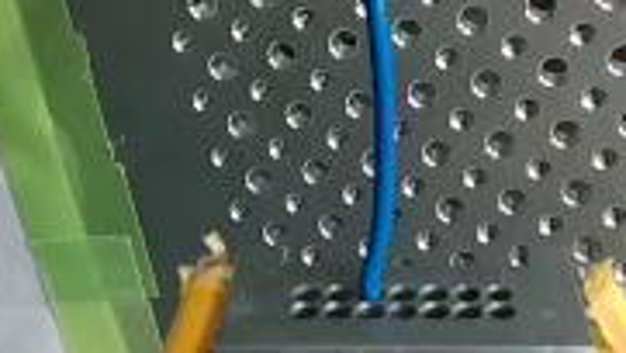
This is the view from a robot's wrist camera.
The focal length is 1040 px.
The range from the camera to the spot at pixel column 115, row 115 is 0.343 m.
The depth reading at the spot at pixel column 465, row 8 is 0.300 m.
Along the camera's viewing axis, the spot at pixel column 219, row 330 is 0.116 m out.
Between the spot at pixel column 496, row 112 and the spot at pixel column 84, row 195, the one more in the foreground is the spot at pixel column 496, row 112.
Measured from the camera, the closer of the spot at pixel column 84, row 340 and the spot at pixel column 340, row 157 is the spot at pixel column 340, row 157.
